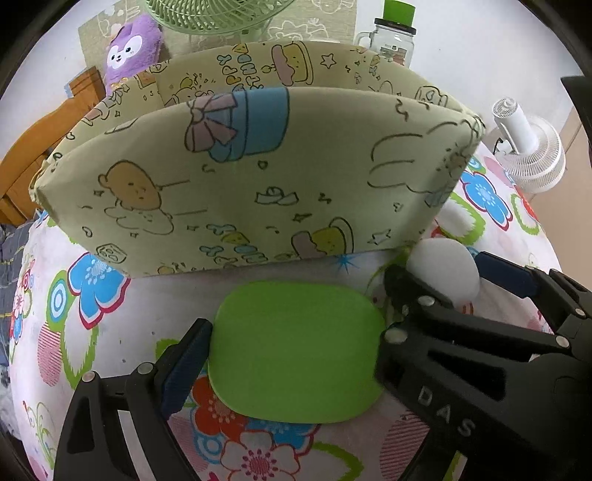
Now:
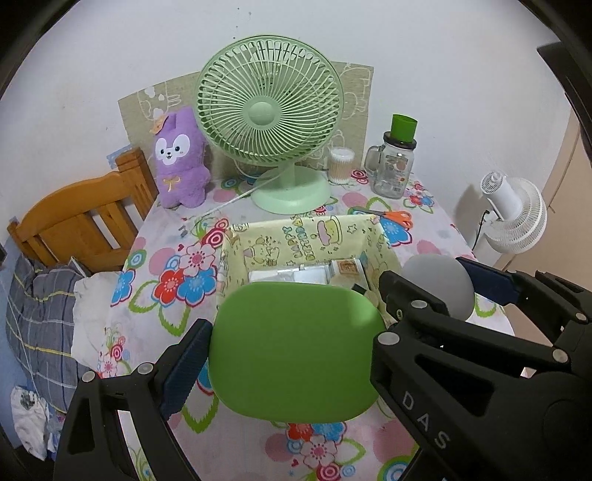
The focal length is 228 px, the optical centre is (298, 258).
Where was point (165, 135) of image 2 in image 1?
[118, 42]
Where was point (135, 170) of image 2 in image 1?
[88, 89]
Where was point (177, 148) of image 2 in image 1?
[127, 49]
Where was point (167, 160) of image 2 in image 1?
[117, 64]
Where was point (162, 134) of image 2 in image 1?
[115, 42]
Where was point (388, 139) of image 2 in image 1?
[380, 21]
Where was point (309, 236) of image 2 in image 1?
[260, 69]
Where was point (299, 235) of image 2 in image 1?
[243, 67]
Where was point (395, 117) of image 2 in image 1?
[387, 2]
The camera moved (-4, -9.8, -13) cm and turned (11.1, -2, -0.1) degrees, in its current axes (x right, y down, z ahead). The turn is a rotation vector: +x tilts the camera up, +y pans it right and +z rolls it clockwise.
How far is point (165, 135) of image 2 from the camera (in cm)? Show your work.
Match in image 1: (118, 42)
Lens distortion: too large to triangulate
Depth: about 37.0 cm
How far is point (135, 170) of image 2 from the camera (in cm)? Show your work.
Match in image 1: (88, 89)
Lens distortion: too large to triangulate
Depth: about 42.2 cm
